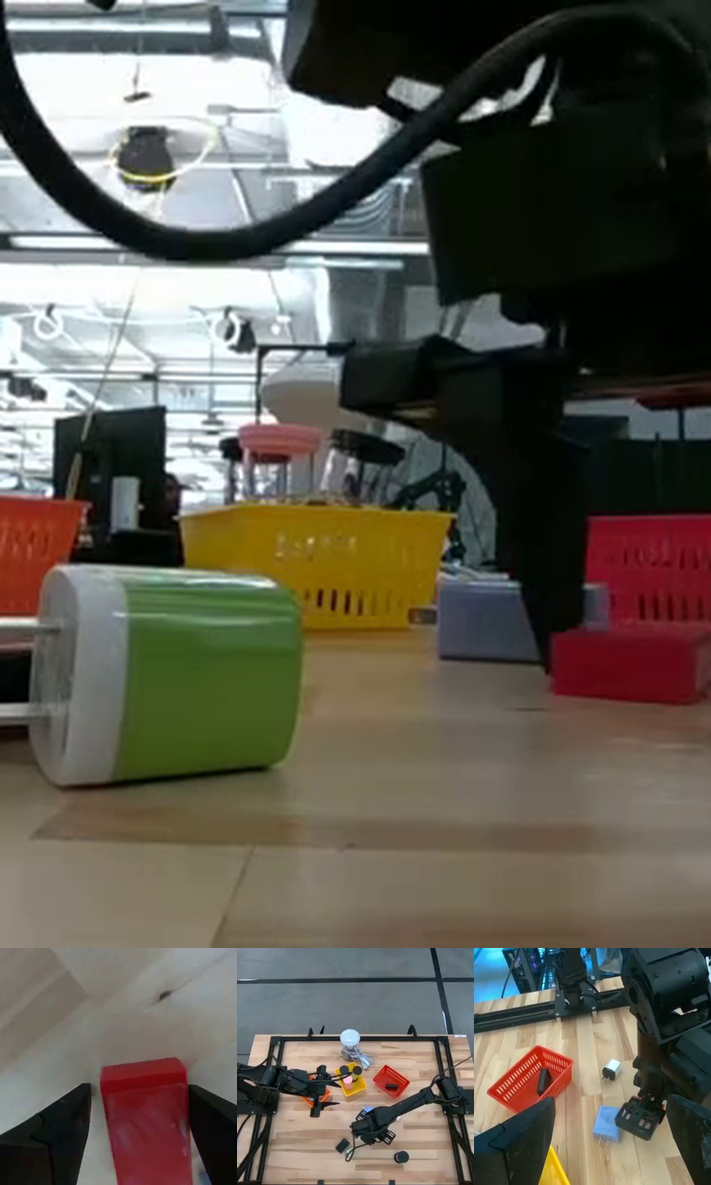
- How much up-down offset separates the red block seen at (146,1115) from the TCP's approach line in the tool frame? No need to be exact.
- 1 millimeter down.
